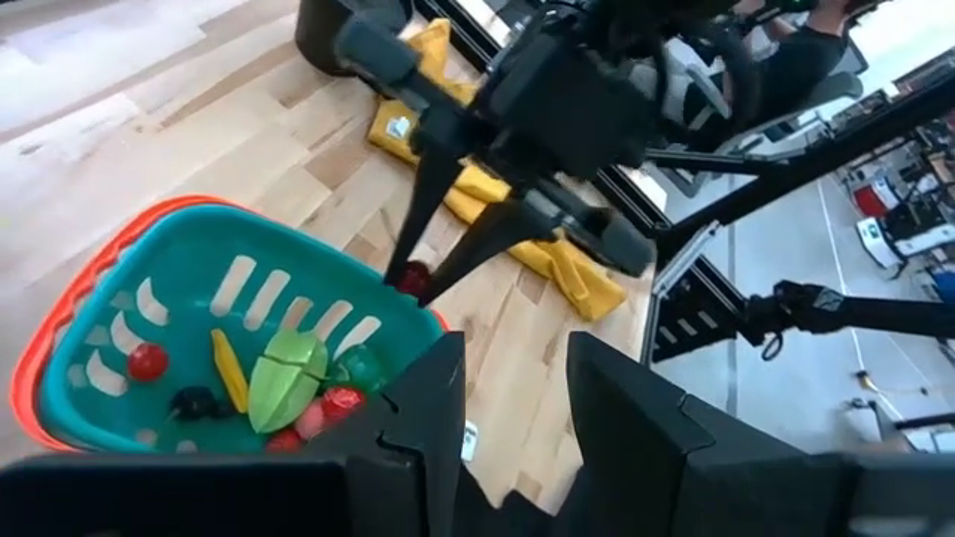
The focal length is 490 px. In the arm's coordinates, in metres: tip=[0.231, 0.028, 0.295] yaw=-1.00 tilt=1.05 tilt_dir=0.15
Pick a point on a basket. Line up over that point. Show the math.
Basket: at (203, 269)
Going straight down, the gripper lands at: (229, 503)
Offset right in the image ≈ -0.063 m
Offset up in the image ≈ 0.148 m
Image right, in the arm's axes = (cos(yaw), sin(yaw)) = (cos(-1.00), sin(-1.00)) = (0.540, -0.841)
Image up, in the arm's axes = (-sin(yaw), cos(yaw)) = (0.841, 0.540)
Move = offset right · image right + offset up · image up = -0.063 · (0.540, -0.841) + 0.148 · (0.841, 0.540) = (0.090, 0.133) m
Goal = tip + move = (0.231, 0.028) + (0.090, 0.133) = (0.321, 0.161) m
Distance to move = √(0.090² + 0.133²) = 0.161 m
Lined up to begin with (within 0.02 m)? 0.161 ≥ 0.02, so no
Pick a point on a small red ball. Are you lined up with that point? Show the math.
Small red ball: at (146, 363)
Going straight down, the gripper lands at: (229, 503)
Offset right in the image ≈ -0.075 m
Offset up in the image ≈ 0.078 m
Image right, in the arm's axes = (cos(yaw), sin(yaw)) = (cos(-1.00), sin(-1.00)) = (0.540, -0.841)
Image up, in the arm's axes = (-sin(yaw), cos(yaw)) = (0.841, 0.540)
Move = offset right · image right + offset up · image up = -0.075 · (0.540, -0.841) + 0.078 · (0.841, 0.540) = (0.025, 0.105) m
Goal = tip + move = (0.231, 0.028) + (0.025, 0.105) = (0.256, 0.133) m
Distance to move = √(0.025² + 0.105²) = 0.108 m
Lined up (within 0.02 m)? 0.108 ≥ 0.02, so no
